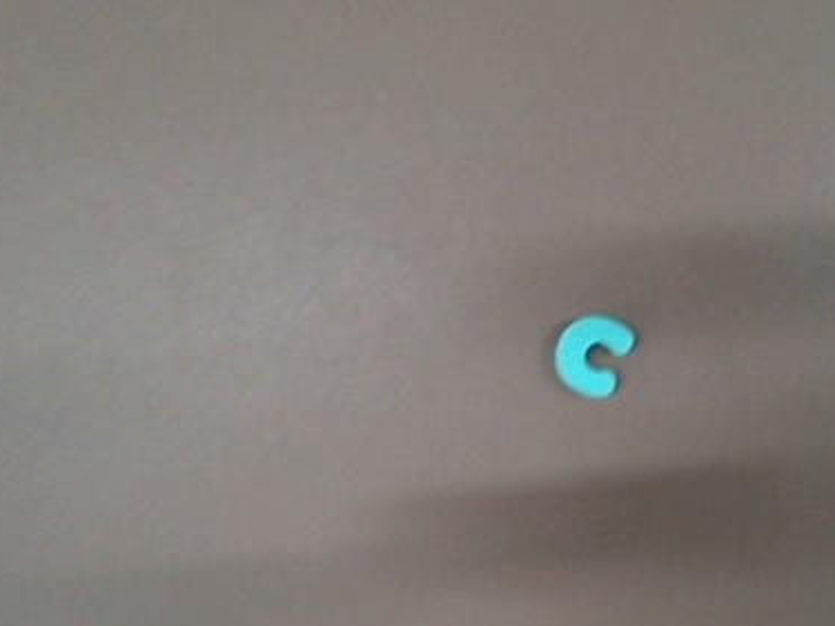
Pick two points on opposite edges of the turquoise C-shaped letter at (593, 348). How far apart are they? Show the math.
Real span: about 2.5 cm
Endpoints: (576, 390), (607, 316)
Apparent span = sqrt((607 - 576)^2 + (390 - 316)^2) = 80 px
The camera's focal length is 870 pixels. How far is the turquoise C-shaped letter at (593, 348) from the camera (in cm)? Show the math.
Depth = focal length * real span / apparent span = 870 * 2.5 / 80 = 27.2 cm
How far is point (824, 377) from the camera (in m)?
0.271
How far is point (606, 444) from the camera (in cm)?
27.5
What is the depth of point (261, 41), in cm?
26.4
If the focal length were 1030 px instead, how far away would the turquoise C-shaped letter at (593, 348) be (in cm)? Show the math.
Depth = focal length * real span / apparent span = 1030 * 2.5 / 80 = 32.2 cm
